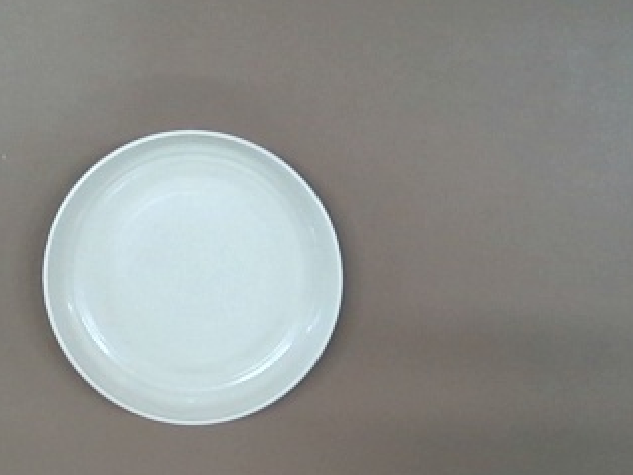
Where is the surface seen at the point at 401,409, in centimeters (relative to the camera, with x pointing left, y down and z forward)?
(-6.0, 12.4, 55.9)

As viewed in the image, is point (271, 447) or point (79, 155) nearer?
point (79, 155)

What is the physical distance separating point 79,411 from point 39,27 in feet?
0.871

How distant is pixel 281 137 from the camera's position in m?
0.530

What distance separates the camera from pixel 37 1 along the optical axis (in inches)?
19.76

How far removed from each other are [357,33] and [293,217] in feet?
0.421

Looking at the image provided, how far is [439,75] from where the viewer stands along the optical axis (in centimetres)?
53.7

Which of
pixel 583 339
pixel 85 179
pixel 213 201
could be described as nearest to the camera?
pixel 85 179

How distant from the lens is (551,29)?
1.776 ft

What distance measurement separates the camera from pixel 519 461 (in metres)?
0.572

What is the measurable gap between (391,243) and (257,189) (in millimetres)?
101

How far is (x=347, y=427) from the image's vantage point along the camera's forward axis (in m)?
0.557

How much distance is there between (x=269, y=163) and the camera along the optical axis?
511mm

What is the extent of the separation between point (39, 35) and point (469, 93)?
0.947 feet

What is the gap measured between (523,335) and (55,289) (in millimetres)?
328

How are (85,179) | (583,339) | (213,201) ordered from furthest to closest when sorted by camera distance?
(583,339) → (213,201) → (85,179)

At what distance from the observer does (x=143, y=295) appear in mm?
526

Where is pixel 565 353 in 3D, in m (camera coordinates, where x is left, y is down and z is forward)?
(-0.176, 0.084, 0.567)

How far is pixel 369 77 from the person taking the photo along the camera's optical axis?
1.744ft

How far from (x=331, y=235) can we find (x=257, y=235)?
52 millimetres

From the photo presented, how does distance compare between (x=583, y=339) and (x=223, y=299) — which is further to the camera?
(x=583, y=339)

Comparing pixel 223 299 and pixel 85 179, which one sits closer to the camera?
pixel 85 179

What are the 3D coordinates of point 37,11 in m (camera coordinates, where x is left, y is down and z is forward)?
(0.184, -0.148, 0.503)
